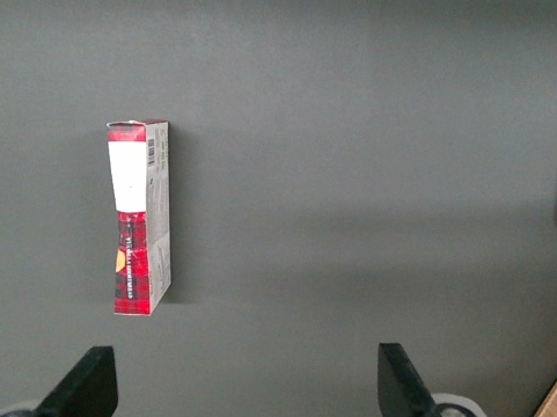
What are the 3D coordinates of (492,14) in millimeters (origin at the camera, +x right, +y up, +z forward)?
(239, 217, 498)

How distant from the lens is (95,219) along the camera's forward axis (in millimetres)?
542

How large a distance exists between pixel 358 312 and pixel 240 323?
0.151 metres

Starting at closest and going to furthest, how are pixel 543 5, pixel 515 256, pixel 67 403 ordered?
1. pixel 67 403
2. pixel 543 5
3. pixel 515 256

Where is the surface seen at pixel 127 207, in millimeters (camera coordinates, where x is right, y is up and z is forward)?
(-149, 1, 442)

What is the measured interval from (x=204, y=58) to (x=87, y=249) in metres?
0.271

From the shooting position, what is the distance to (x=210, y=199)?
0.539 m

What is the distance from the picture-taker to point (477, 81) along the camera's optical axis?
51.4cm

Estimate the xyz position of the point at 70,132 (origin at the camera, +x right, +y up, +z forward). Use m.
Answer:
(-0.242, 0.088, 0.518)

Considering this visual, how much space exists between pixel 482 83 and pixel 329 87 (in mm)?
176

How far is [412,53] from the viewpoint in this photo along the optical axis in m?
0.506

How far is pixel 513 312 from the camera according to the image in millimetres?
575

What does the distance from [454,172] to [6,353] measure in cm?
60.9

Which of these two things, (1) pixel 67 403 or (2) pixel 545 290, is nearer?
(1) pixel 67 403

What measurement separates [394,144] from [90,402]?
0.465 m

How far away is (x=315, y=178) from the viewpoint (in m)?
0.535

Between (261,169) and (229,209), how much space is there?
0.200 ft

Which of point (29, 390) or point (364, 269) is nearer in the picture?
point (364, 269)

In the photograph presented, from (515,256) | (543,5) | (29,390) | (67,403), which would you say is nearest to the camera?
(67,403)

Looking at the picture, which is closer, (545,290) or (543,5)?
(543,5)

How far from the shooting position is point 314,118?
521 millimetres

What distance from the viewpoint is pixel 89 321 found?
0.569 meters

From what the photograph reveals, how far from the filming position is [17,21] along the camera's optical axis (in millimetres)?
492
